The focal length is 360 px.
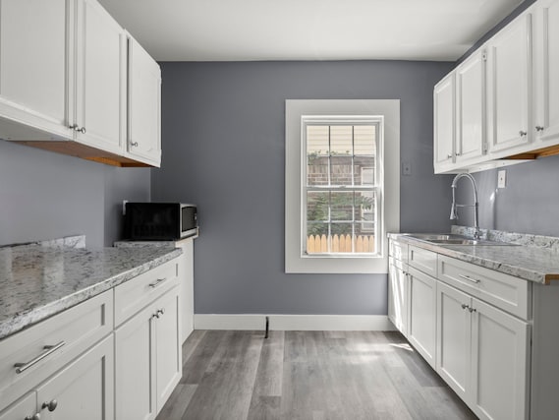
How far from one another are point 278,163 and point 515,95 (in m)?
2.00

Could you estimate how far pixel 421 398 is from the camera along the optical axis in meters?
2.16

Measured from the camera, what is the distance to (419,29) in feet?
9.20

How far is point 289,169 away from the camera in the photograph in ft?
11.2

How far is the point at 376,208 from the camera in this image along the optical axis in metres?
3.47

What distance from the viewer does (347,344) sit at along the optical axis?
3.05 metres

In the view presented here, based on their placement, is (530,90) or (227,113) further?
(227,113)

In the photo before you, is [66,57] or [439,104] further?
[439,104]

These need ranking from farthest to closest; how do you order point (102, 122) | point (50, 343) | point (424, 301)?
1. point (424, 301)
2. point (102, 122)
3. point (50, 343)

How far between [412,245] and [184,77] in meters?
2.60

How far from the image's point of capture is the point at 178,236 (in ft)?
9.21

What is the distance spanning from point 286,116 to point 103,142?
1.87 m

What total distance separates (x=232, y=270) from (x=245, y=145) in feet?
3.98

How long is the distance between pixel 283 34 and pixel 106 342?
2.60m

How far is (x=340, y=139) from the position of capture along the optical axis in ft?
11.5

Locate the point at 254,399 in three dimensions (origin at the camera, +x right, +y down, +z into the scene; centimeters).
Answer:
(-15, 116, 219)

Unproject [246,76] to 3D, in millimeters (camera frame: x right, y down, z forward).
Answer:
(-319, -1285, 3460)

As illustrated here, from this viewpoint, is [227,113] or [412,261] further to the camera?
[227,113]

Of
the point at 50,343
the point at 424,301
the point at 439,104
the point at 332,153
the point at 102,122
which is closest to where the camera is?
the point at 50,343

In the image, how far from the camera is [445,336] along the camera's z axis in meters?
2.18

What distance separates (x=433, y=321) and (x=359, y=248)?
1.21 m

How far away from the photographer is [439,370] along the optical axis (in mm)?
2244

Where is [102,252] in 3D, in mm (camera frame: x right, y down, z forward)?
(-918, 220, 1895)
